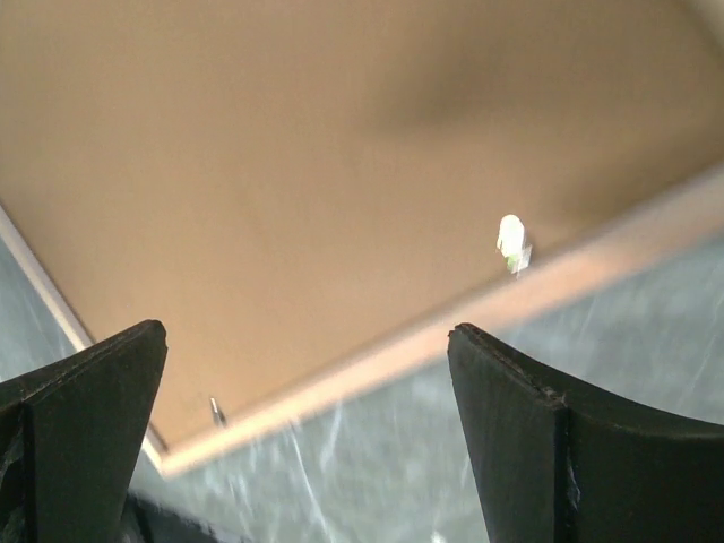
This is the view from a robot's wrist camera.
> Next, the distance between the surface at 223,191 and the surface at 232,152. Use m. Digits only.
0.025
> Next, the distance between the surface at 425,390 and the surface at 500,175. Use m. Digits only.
0.115
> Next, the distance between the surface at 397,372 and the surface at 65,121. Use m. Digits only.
0.275
